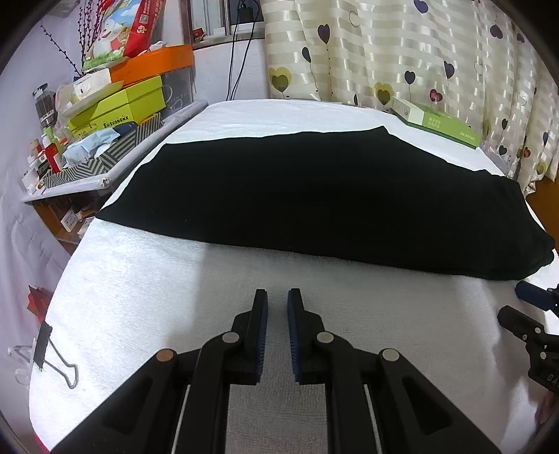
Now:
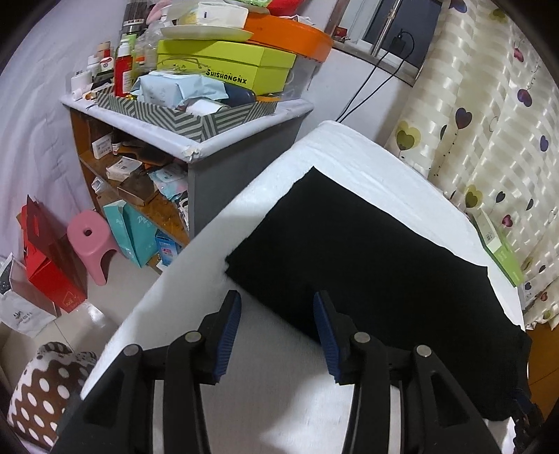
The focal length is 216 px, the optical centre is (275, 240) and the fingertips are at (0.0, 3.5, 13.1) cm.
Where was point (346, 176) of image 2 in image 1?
[201, 136]
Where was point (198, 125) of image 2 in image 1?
[99, 162]
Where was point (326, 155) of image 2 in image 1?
[188, 131]
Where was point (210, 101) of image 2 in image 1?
[108, 143]
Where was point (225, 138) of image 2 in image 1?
[124, 161]
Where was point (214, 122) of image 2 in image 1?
[109, 155]
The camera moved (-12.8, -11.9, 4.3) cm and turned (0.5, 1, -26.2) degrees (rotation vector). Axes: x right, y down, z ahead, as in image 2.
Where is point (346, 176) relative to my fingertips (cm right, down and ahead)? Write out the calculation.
Same point in image 1: (201, 136)
Lens distortion: too large to triangulate
Estimated depth ≈ 25.9 cm
Right of the camera ≈ 9.1 cm
Down from the camera ≈ -8.3 cm
From the fingertips = (right, down, depth) - fingertips = (9.1, -8.3, 25.9) - (0.0, 3.5, 13.1) = (9.1, -11.8, 12.8) cm
Between the fingers? no
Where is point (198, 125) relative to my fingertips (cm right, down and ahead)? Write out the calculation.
Same point in image 1: (99, 162)
Lens distortion: too large to triangulate
Estimated depth ≈ 21.7 cm
Right of the camera ≈ -9.1 cm
Down from the camera ≈ -13.6 cm
From the fingertips = (right, down, depth) - fingertips = (-9.1, -13.6, 21.7) - (0.0, 3.5, 13.1) = (-9.1, -17.1, 8.6) cm
Between the fingers? no
